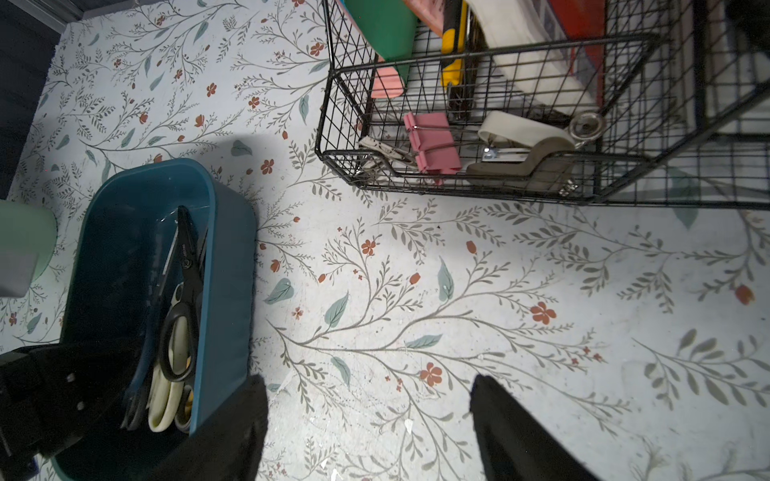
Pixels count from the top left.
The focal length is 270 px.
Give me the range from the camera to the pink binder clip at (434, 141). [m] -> 0.207m
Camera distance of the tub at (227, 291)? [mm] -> 218mm
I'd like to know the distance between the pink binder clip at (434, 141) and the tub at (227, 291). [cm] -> 19.8cm
